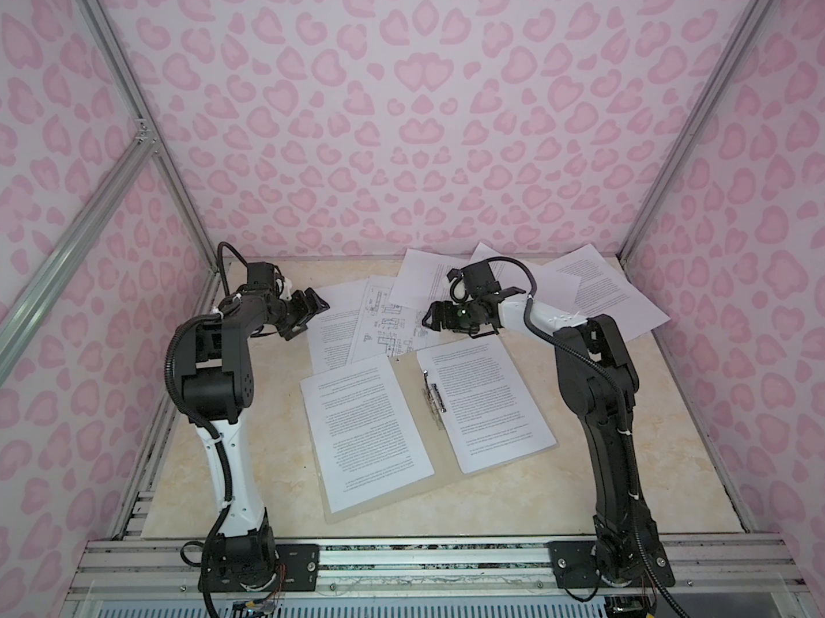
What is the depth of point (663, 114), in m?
0.949
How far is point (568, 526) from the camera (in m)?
0.793
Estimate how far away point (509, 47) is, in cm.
85.8
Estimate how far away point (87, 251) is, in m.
0.738
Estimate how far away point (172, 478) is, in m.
0.856
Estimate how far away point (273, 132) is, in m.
0.978
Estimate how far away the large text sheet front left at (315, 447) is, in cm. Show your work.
Endpoints: (299, 380), (331, 514)
Actual size ≈ 29.2 cm
Apparent size = √((331 − 299)² + (514 − 380)²) = 138 px
Focal length ≈ 430 px
Distance from the camera = focal length × actual size ÷ apparent size = 430 × 29.2 ÷ 138 = 91.0 cm
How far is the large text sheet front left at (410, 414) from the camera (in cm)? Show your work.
Endpoints: (385, 354), (435, 473)
Actual size ≈ 28.6 cm
Apparent size = √((435 − 385)² + (473 − 354)²) = 129 px
Distance from the camera = focal length × actual size ÷ apparent size = 430 × 28.6 ÷ 129 = 95.3 cm
